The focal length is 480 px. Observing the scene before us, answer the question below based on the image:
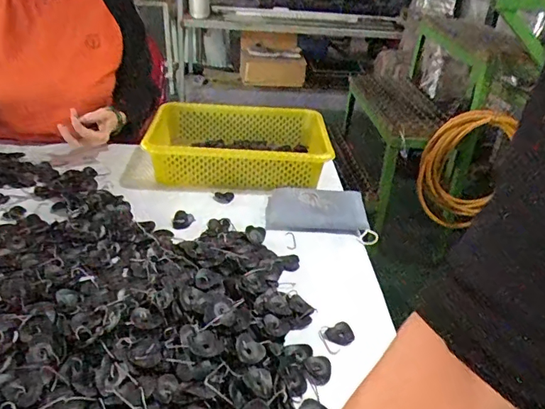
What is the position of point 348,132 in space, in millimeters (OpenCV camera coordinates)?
(331, -312, 2099)

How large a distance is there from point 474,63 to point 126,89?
1908mm

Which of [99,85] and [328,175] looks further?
[99,85]

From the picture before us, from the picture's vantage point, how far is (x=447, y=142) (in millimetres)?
1542

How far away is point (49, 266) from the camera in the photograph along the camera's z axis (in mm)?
661

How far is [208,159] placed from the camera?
90.4 cm

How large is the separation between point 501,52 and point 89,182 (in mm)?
1214

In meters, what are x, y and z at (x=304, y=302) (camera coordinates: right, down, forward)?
(0.043, 0.132, 0.657)

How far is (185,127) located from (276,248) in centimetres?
45.3

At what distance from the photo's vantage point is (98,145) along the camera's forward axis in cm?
99.9

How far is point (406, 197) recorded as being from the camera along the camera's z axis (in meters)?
1.609

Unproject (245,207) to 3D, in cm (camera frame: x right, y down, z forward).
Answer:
(-5.0, 0.6, 90.5)

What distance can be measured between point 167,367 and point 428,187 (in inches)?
49.22

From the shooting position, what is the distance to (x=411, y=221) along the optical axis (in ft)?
5.230

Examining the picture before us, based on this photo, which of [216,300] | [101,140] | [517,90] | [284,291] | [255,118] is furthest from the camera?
[517,90]

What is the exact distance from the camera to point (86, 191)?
86.3 centimetres

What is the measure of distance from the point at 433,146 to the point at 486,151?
167 mm

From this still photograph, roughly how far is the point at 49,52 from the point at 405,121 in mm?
1223

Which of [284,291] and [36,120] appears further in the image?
[36,120]

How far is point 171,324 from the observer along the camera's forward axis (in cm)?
56.8

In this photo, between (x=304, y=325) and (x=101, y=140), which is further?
(x=101, y=140)

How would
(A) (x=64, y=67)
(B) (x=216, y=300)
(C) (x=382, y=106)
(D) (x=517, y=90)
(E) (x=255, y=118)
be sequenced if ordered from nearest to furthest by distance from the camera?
(B) (x=216, y=300)
(A) (x=64, y=67)
(E) (x=255, y=118)
(D) (x=517, y=90)
(C) (x=382, y=106)

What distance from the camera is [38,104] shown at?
960 mm
